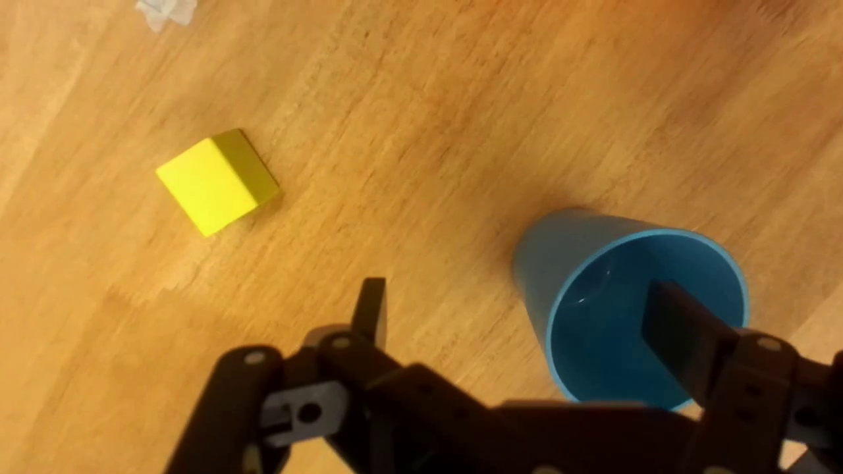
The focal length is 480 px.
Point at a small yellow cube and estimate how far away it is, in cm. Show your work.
Pixel: (213, 182)
Endpoints: (180, 205), (259, 156)
Span in the image = sqrt((259 - 180)^2 + (205 - 156)^2) = 93 px
Actual span ≈ 4.1 cm
Depth = focal length * actual span / span in the image = 480 * 4.1 / 93 = 21.2 cm
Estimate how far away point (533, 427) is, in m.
0.088
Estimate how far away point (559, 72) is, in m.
0.232
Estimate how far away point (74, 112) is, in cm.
21.8
